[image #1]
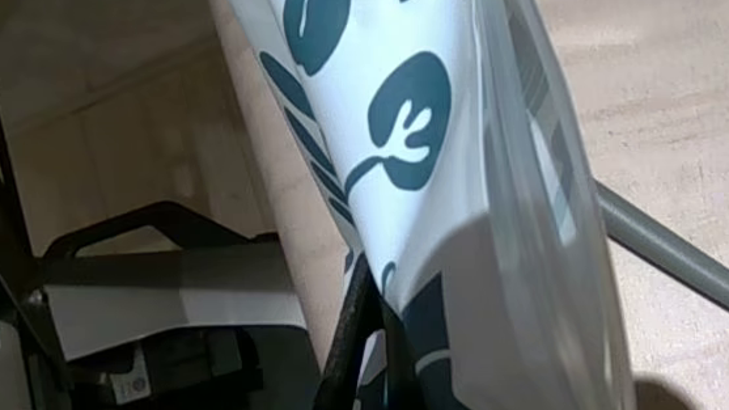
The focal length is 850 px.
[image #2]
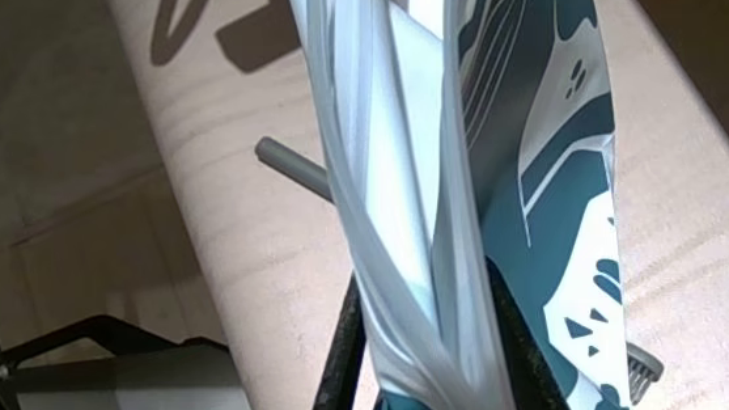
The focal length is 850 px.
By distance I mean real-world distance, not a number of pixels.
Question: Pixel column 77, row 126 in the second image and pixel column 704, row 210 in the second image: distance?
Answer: Approx. 1.168 meters.

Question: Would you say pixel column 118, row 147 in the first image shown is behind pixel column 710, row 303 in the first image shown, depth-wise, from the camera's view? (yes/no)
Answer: Yes.

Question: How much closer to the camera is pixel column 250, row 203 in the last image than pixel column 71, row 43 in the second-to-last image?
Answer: 0.879 meters.

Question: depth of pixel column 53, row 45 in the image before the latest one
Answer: Approx. 1.231 meters.

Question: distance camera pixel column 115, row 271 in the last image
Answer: Approx. 1.207 meters.

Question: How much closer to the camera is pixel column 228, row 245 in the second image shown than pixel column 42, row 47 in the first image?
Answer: 0.897 meters.

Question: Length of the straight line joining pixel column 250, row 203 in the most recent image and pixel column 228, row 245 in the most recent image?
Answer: Approx. 0.020 meters.

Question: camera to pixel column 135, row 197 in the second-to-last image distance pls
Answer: Approx. 1.123 meters.

